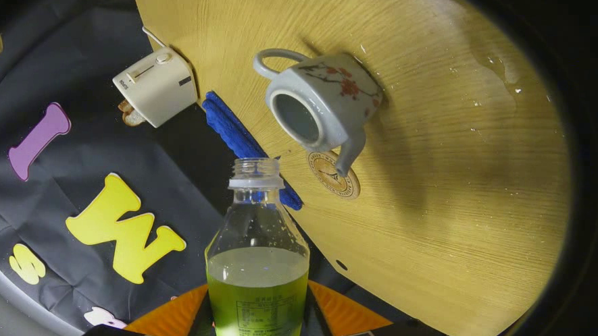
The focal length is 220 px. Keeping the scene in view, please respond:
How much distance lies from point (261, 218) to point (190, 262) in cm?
59.3

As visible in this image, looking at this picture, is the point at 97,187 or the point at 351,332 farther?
the point at 97,187

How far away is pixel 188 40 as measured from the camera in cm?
26.2

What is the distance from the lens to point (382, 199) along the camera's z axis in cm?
22.7

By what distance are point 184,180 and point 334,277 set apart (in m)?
0.706

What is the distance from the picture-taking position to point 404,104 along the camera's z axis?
0.127m

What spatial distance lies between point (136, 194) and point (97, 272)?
0.366 meters

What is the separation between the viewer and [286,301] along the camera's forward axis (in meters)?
0.087

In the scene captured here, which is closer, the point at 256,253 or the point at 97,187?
the point at 256,253

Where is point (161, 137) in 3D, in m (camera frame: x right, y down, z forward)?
(-0.363, -0.106, 0.493)

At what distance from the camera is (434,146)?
12.9 cm

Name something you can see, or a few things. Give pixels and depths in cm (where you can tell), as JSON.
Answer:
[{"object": "tabletop", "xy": [430, 173], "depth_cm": 14.8}, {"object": "water bottle", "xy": [257, 273]}, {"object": "round coaster", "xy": [334, 175]}, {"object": "teapot", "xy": [320, 107]}, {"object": "white toaster", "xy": [155, 85], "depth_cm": 30.0}, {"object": "blue cloth", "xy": [242, 138]}]

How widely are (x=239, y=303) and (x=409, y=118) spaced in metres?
0.161

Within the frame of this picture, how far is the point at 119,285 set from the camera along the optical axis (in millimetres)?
417

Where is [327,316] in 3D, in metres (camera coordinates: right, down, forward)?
(0.018, 0.080, 0.081)

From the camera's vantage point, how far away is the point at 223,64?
0.867 feet

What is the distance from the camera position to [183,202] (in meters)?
0.511

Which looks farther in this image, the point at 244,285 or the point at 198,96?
the point at 198,96
